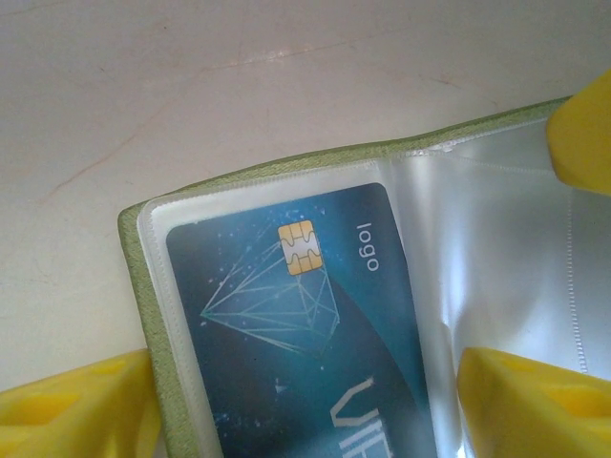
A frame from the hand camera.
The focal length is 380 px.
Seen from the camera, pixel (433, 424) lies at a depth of 9.1 centimeters.
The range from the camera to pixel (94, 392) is 6.9 centimeters.
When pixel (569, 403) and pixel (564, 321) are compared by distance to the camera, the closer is pixel (569, 403).
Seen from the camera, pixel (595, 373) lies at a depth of 10.5 centimeters.
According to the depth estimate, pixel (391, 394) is 8.7 centimeters from the camera.
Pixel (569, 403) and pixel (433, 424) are 3.1 centimeters apart.
